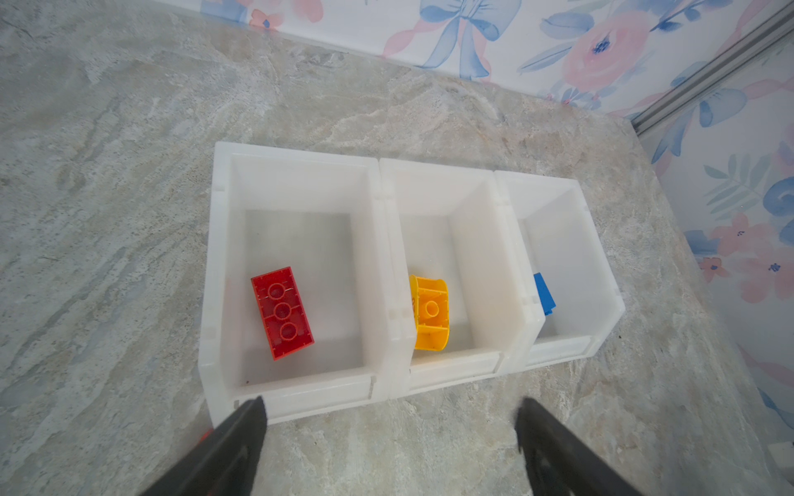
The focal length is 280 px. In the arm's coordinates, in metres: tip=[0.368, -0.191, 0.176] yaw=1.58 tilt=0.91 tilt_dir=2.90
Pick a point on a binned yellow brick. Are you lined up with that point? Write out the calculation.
Binned yellow brick: at (429, 313)
Spot straight below the gripper: (334, 398)
Error right in the image: about 0.076 m
Error up in the image: about 0.060 m
Image right, in the arm's axes = (cos(yaw), sin(yaw)) = (cos(1.58), sin(1.58)) = (-0.009, 1.000)
Image up, in the arm's axes = (-sin(yaw), cos(yaw)) = (-1.000, -0.009)
Move = error right * image right + error up * image up = 0.076 * (-0.009, 1.000) + 0.060 * (-1.000, -0.009) = (-0.061, 0.075) m
Goal = tip + move = (0.368, -0.191) + (-0.061, 0.075) = (0.307, -0.116) m
Length of the move = sqrt((-0.061)^2 + 0.075^2) = 0.097 m
Lined up (within 0.02 m)? 0.097 >= 0.02, so no
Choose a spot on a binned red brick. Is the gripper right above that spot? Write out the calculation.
Binned red brick: at (283, 311)
Spot straight below the gripper: (334, 398)
Error right in the image: about -0.044 m
Error up in the image: about 0.059 m
Image right, in the arm's axes = (cos(yaw), sin(yaw)) = (cos(1.58), sin(1.58)) = (-0.009, 1.000)
Image up, in the arm's axes = (-sin(yaw), cos(yaw)) = (-1.000, -0.009)
Move = error right * image right + error up * image up = -0.044 * (-0.009, 1.000) + 0.059 * (-1.000, -0.009) = (-0.059, -0.045) m
Goal = tip + move = (0.368, -0.191) + (-0.059, -0.045) = (0.309, -0.236) m
Length of the move = sqrt((-0.059)^2 + (-0.045)^2) = 0.074 m
Lined up (within 0.02 m)? 0.074 >= 0.02, so no
